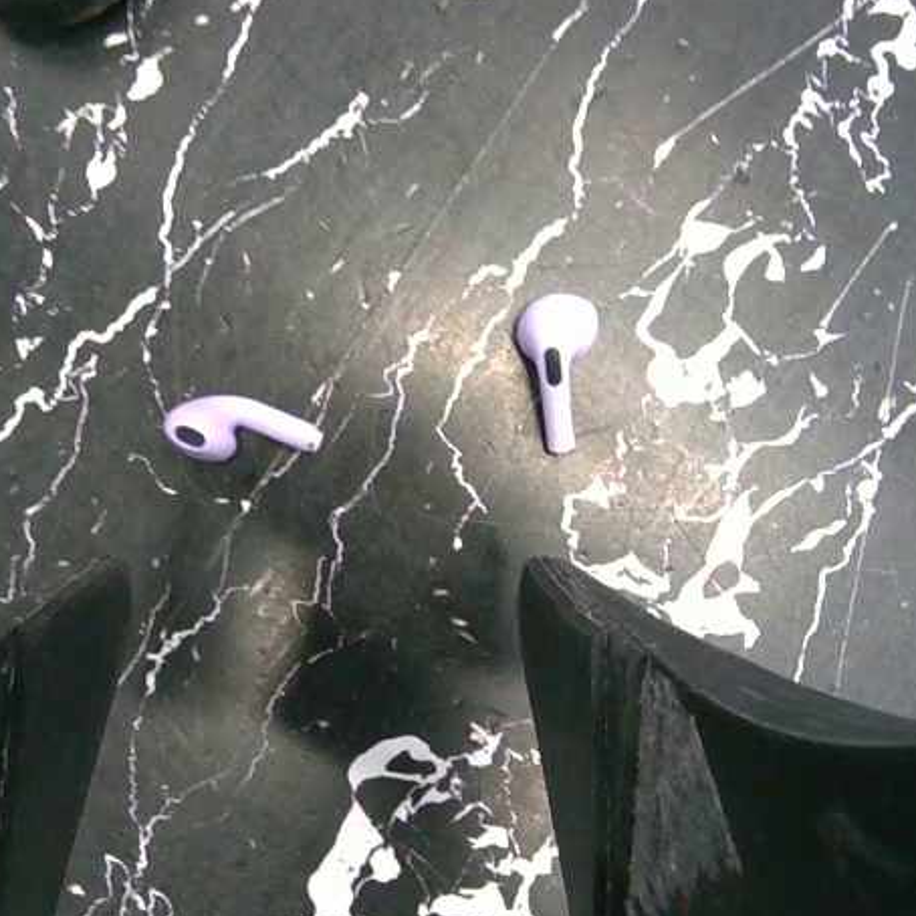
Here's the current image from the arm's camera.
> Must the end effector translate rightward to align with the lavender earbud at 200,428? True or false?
False.
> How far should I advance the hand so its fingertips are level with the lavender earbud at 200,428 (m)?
0.03 m.
